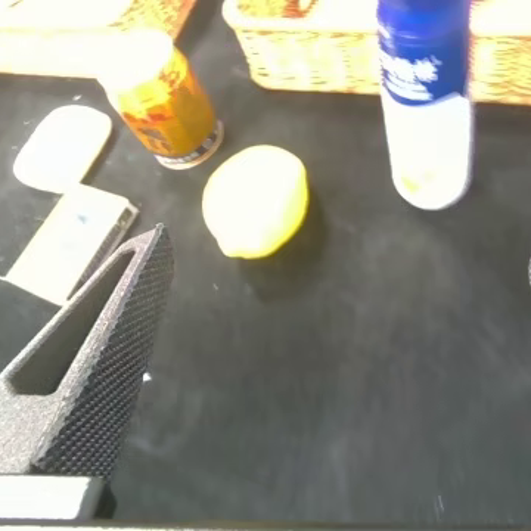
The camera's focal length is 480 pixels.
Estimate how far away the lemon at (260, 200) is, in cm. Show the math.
Physical span ≈ 7.5 cm
Edge pixels: (208, 227), (305, 178)
Apparent span = √((305 - 208)² + (227 - 178)²) = 109 px
Depth = focal length × physical span / apparent span = 480 × 7.5 / 109 = 33.0 cm
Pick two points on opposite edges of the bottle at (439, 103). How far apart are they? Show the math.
Physical span ≈ 4.7 cm
Edge pixels: (383, 105), (471, 103)
Apparent span = √((471 - 383)² + (105 - 103)²) = 88 px
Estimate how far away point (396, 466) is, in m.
0.27
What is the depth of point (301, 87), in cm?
41.6
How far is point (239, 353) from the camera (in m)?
0.33
